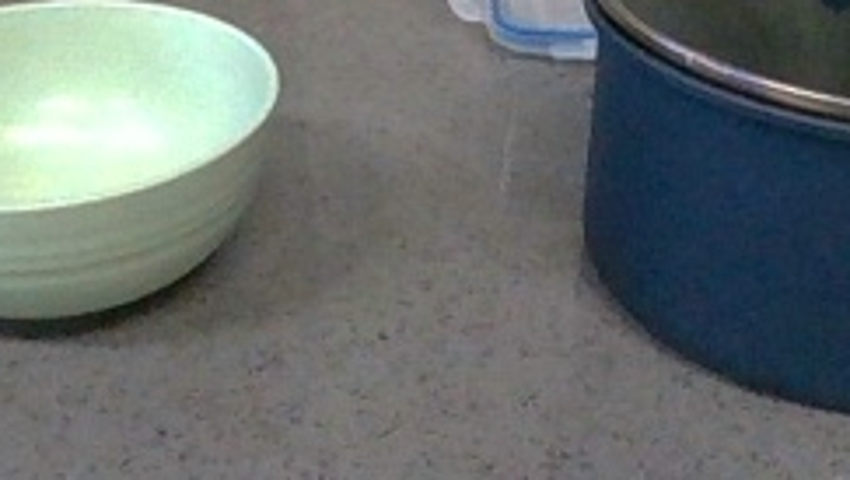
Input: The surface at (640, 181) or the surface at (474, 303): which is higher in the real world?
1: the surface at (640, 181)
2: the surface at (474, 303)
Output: 1
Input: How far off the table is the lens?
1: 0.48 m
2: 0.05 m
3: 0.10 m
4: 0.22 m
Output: 4
